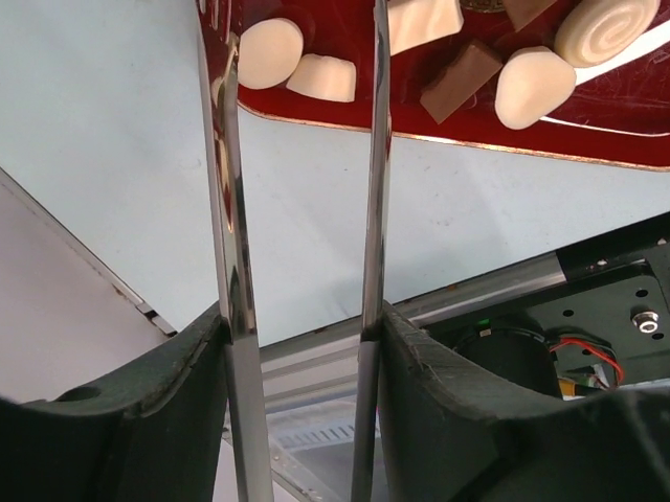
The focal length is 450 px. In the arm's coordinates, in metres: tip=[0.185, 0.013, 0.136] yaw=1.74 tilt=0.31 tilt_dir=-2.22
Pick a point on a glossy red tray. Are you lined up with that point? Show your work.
Glossy red tray: at (656, 117)
Where the gripper would land: (354, 143)
Offset right in the picture ≈ 0.142 m
Offset up in the picture ≈ 0.026 m
Picture right, in the arm's axes = (cos(yaw), sin(yaw)) = (cos(1.74), sin(1.74)) = (-0.168, 0.986)
Picture up, in the arm's axes = (-sin(yaw), cos(yaw)) = (-0.986, -0.168)
Move = offset right × picture right + offset up × picture up = 0.142 × (-0.168, 0.986) + 0.026 × (-0.986, -0.168) = (-0.049, 0.136) m
New position = tip + move = (0.185, 0.013) + (-0.049, 0.136) = (0.136, 0.149) m
Distance to move = √((-0.049)² + 0.136²) = 0.145 m
Lined up (within 0.02 m)? 0.145 ≥ 0.02, so no
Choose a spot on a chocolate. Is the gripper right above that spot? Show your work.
Chocolate: at (474, 67)
Where the gripper would land: (354, 143)
Offset right in the picture ≈ 0.052 m
Offset up in the picture ≈ 0.050 m
Picture right, in the arm's axes = (cos(yaw), sin(yaw)) = (cos(1.74), sin(1.74)) = (-0.168, 0.986)
Picture up, in the arm's axes = (-sin(yaw), cos(yaw)) = (-0.986, -0.168)
Move = offset right × picture right + offset up × picture up = 0.052 × (-0.168, 0.986) + 0.050 × (-0.986, -0.168) = (-0.058, 0.043) m
New position = tip + move = (0.185, 0.013) + (-0.058, 0.043) = (0.127, 0.056) m
Distance to move = √((-0.058)² + 0.043²) = 0.072 m
Lined up (within 0.02 m)? 0.072 ≥ 0.02, so no
